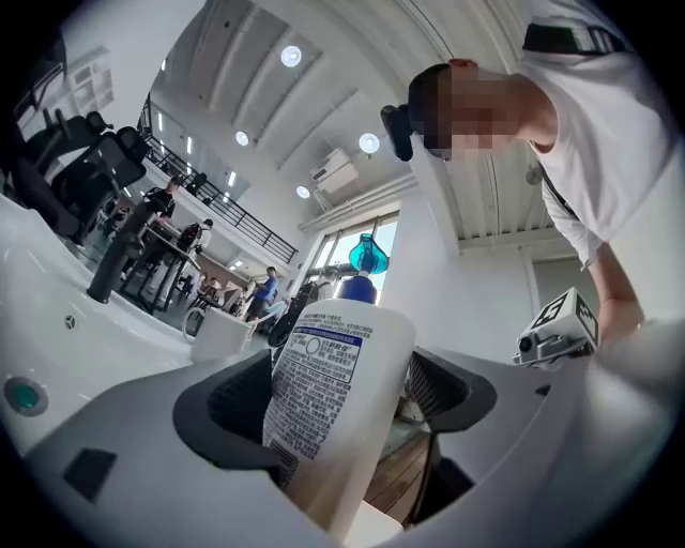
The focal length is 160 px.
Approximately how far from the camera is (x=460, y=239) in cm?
236.8

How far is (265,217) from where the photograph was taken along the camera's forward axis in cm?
622.8

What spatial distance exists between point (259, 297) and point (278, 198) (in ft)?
17.174

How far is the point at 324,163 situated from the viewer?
4.645 meters

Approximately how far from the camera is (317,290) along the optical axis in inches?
75.93

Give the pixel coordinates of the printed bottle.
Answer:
(331, 386)

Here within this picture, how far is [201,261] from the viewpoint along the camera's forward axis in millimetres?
7202

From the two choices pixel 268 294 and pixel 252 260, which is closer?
pixel 268 294

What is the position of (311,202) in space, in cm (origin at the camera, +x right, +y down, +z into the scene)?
(-137.7, -329.7, 727.1)

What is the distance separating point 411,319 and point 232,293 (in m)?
2.842

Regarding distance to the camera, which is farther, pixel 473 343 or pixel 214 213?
pixel 214 213

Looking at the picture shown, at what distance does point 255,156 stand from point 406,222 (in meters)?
6.734

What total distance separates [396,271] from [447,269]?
0.960m

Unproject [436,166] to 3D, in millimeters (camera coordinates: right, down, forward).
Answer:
(1075, -1189, 1466)

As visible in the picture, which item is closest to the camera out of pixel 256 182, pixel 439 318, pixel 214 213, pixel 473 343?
pixel 473 343

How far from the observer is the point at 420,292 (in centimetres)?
249.3

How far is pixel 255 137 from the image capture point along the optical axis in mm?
4944

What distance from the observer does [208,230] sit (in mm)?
2375
